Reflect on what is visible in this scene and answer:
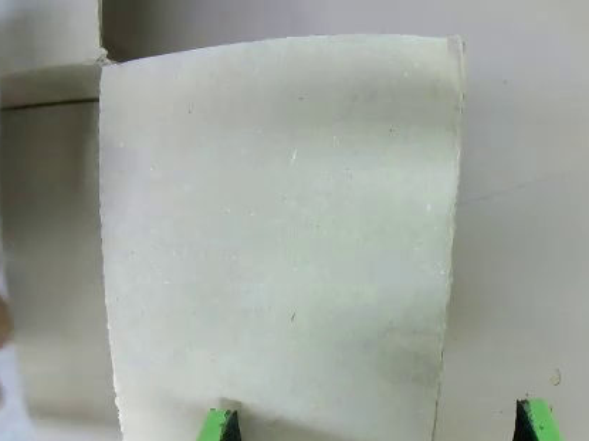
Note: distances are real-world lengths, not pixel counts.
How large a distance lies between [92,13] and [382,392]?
156mm

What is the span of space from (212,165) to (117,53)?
18.2cm

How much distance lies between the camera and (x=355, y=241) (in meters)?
0.118

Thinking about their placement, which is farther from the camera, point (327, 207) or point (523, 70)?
point (523, 70)

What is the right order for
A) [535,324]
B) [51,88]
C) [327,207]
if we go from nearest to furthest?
[327,207] → [51,88] → [535,324]

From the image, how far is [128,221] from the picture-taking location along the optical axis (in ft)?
0.459

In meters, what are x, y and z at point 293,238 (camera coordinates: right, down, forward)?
(0.000, 0.004, 0.123)

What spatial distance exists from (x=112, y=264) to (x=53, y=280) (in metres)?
0.169

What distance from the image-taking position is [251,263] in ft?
0.420

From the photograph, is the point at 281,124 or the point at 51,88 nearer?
the point at 281,124

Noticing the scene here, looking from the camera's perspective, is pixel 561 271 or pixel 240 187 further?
pixel 561 271

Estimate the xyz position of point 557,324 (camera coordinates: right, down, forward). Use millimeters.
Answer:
(147, 57, 258)

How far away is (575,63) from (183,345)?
0.241 m

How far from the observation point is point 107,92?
0.138m

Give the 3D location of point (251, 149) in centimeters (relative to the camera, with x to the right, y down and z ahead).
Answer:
(-1.0, -1.7, 12.4)

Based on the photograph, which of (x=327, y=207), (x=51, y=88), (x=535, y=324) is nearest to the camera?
(x=327, y=207)

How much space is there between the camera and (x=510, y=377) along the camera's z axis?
26.5 cm

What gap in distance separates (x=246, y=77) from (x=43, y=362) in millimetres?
257

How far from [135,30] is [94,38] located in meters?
0.110

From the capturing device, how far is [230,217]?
128mm

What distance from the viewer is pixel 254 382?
0.133 m

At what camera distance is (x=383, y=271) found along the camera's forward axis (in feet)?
0.383

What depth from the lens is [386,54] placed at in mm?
110
